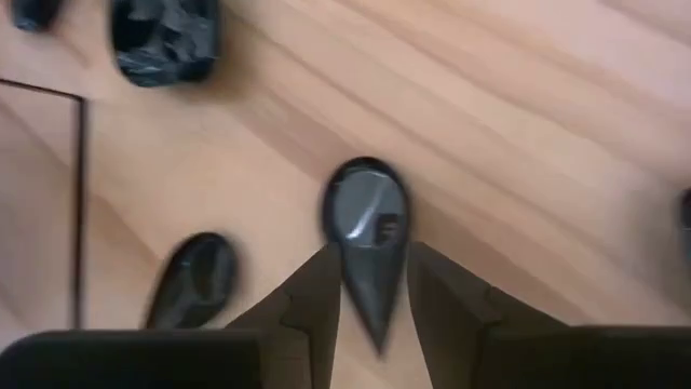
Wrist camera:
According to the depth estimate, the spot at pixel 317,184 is 202mm from the camera.
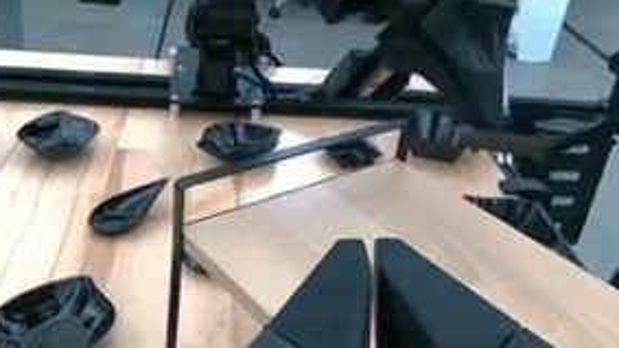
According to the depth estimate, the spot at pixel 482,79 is 401mm from the camera.
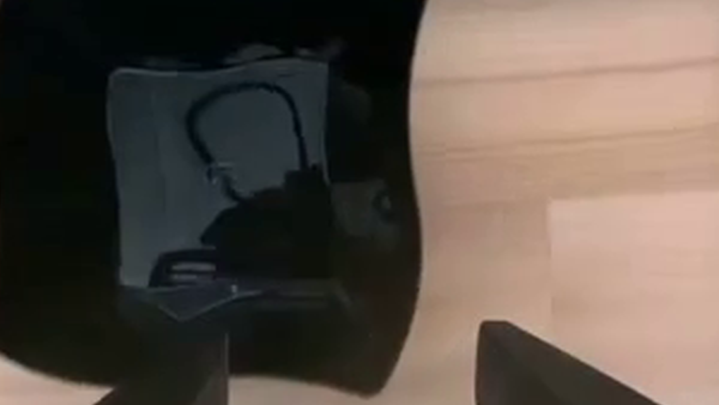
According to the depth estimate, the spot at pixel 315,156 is 181mm from the camera.
